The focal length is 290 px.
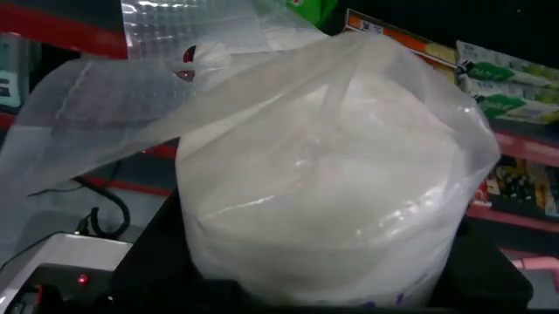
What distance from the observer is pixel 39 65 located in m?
0.67

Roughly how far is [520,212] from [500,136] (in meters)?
0.65

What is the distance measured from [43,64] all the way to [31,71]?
1.40 inches

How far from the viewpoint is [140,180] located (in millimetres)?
1026

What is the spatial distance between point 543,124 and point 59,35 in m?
0.72

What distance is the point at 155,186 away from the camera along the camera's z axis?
3.393 feet

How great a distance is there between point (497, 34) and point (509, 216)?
2.226 ft

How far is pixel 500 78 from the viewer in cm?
41.8

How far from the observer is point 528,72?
43.2cm

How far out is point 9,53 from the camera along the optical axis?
623mm

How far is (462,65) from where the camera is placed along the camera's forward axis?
404mm

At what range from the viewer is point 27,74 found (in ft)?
2.11

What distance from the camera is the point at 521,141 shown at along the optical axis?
0.45 meters

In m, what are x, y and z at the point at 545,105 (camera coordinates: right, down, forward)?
(0.394, -0.078, 0.414)

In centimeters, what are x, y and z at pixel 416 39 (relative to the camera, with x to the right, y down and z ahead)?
(19.5, -16.9, 40.1)

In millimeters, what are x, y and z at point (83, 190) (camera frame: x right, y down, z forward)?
(-744, 126, 1047)

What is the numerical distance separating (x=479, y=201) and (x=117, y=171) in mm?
1218
